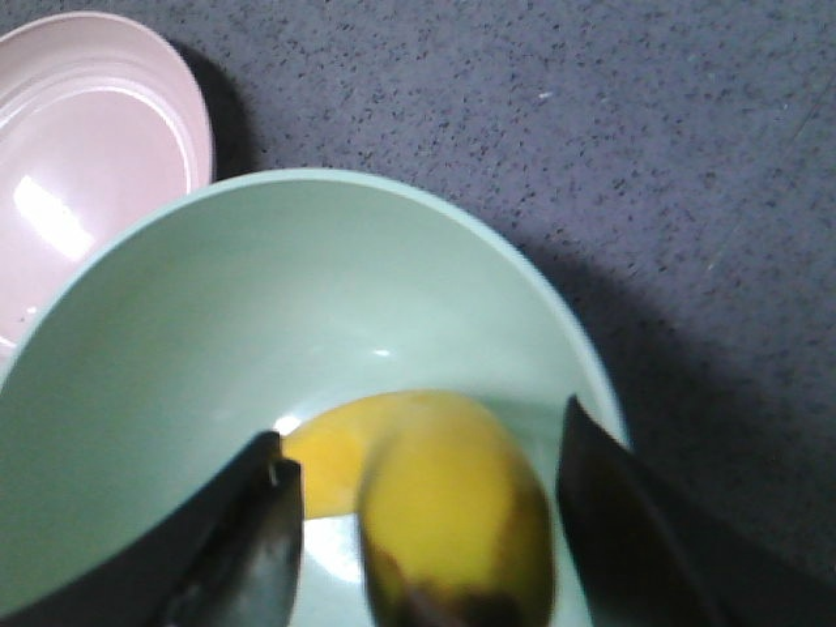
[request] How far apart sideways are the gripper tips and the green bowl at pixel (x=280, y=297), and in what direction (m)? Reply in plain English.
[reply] In the left-right direction, the green bowl at pixel (x=280, y=297) is displaced from the claw by 0.054 m left.
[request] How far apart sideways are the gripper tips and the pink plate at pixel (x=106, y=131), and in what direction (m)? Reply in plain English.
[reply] In the left-right direction, the pink plate at pixel (x=106, y=131) is displaced from the claw by 0.162 m left.
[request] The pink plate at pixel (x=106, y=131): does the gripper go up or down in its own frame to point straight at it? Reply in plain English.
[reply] In the gripper's frame, pointing straight at the pink plate at pixel (x=106, y=131) requires the gripper to move up.
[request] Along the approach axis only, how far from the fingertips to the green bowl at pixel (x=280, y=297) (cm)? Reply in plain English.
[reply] Projected onto the approach axis, the distance from the fingertips to the green bowl at pixel (x=280, y=297) comes to 12.7 cm.
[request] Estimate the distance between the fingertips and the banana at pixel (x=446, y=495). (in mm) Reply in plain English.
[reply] The gap between the jaw tips and the banana at pixel (x=446, y=495) is about 5 mm.
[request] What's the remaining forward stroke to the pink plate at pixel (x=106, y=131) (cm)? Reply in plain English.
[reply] In the gripper's forward direction, the gap from the tips to the pink plate at pixel (x=106, y=131) measures 24.1 cm.
